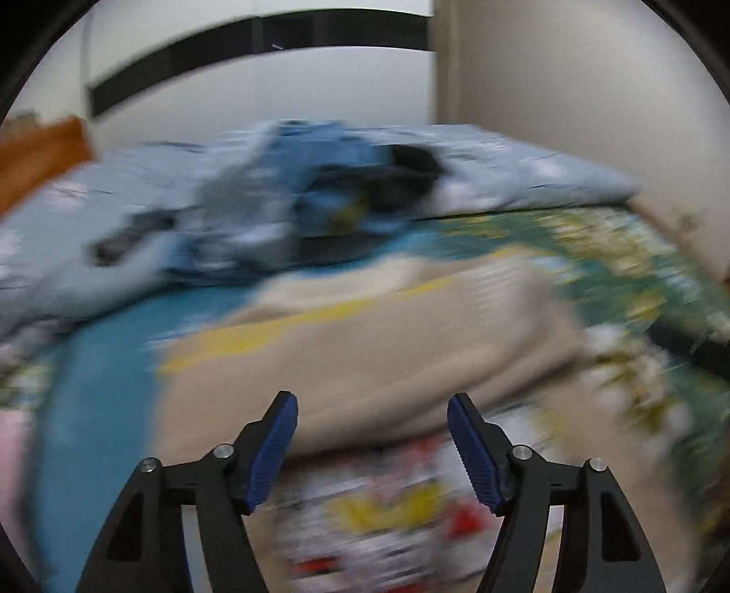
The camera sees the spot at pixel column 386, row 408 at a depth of one hundred forty-six millimetres.
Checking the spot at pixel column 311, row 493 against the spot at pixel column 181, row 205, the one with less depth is the spot at pixel column 311, row 493.
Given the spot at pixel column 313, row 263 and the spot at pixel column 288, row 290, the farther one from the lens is the spot at pixel column 313, row 263.
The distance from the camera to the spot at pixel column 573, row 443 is one hundred thirty-one millimetres.
